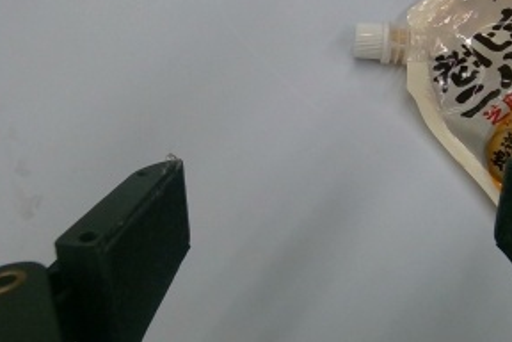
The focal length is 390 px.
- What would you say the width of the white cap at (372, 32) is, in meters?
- 0.017 meters
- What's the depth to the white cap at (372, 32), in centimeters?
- 19.1 centimeters
